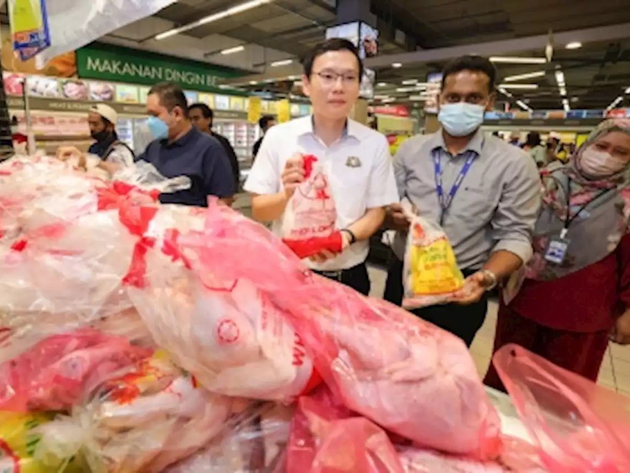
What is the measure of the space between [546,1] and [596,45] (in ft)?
3.83

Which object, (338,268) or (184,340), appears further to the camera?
(338,268)

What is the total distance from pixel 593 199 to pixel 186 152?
2119 millimetres

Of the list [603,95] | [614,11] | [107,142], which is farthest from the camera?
[603,95]

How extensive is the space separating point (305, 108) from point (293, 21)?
8.85 feet

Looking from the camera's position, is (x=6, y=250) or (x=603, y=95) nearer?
(x=6, y=250)

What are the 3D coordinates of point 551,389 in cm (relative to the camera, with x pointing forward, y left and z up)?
(76, -44, -28)

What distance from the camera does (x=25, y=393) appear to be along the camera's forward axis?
0.57 meters

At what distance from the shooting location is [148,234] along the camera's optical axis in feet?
2.17

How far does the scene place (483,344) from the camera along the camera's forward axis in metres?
3.45

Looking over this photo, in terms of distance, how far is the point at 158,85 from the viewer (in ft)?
8.46

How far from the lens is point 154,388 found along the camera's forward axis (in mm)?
567

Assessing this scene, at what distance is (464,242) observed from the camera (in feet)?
5.20

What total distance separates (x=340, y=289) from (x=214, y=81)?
11525 millimetres

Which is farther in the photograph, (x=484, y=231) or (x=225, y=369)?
(x=484, y=231)

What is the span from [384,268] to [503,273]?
13.2 ft

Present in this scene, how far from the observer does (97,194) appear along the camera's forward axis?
0.87m

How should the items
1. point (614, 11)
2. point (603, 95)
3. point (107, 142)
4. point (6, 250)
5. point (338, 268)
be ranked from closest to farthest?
point (6, 250)
point (338, 268)
point (107, 142)
point (614, 11)
point (603, 95)

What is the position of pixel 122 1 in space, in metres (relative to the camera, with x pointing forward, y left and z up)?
(1.14, 0.54, 0.65)

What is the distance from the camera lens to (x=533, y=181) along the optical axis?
5.05 ft

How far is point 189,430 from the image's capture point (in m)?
0.57

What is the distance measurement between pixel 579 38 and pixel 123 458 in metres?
5.77

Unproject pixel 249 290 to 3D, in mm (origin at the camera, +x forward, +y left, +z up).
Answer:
(607, 97, -81)
